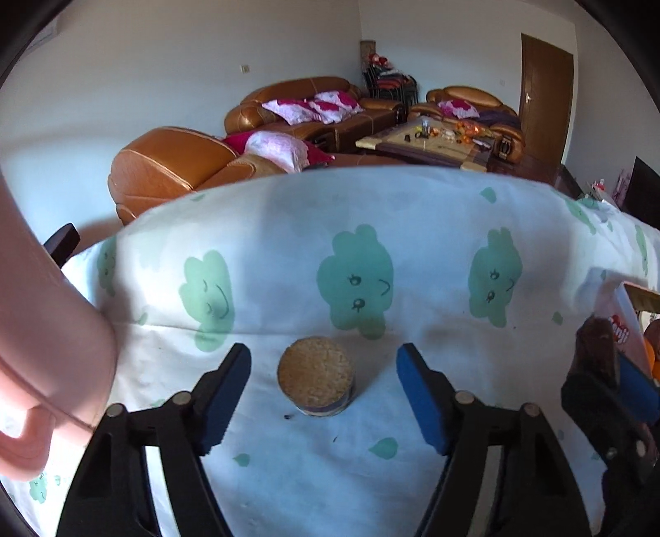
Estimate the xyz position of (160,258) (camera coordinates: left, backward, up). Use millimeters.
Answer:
(114, -150, 17)

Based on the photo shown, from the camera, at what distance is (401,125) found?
65.00 inches

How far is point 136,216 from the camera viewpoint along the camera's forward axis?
1162mm

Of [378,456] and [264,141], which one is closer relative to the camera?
[378,456]

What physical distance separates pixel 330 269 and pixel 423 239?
5.7 centimetres

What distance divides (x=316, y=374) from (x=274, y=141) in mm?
1158

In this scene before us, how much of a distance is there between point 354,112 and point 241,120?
123.9 cm

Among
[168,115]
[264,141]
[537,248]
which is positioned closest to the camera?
[537,248]

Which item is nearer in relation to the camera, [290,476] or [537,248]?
[290,476]

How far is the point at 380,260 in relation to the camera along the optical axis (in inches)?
5.53

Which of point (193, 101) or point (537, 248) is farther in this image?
point (193, 101)

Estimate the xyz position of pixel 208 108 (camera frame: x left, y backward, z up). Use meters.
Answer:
(1.048, -1.731, 1.587)

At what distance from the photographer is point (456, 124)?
5.081 ft

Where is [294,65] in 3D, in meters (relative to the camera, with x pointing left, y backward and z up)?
(0.332, -2.160, 2.574)

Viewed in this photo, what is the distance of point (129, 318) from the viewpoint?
6.52 inches

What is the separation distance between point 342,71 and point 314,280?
4084mm

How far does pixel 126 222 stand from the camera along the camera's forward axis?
133.1cm

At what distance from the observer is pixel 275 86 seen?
1966 millimetres

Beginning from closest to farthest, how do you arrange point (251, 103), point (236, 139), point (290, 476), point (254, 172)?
point (290, 476) → point (254, 172) → point (236, 139) → point (251, 103)

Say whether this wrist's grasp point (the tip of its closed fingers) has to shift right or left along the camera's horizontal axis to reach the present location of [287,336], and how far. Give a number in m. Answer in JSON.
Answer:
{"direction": "left", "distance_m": 0.021}

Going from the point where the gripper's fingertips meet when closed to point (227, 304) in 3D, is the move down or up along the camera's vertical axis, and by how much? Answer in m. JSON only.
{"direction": "up", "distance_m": 0.021}

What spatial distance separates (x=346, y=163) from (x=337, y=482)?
54.34 inches

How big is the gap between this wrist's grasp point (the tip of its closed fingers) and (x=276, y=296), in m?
0.043

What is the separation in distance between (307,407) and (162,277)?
0.437 feet

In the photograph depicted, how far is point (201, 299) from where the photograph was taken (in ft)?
0.505

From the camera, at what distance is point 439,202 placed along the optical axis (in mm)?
137

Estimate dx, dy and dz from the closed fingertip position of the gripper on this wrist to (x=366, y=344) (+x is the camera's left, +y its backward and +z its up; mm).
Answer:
(-26, -10, -1)
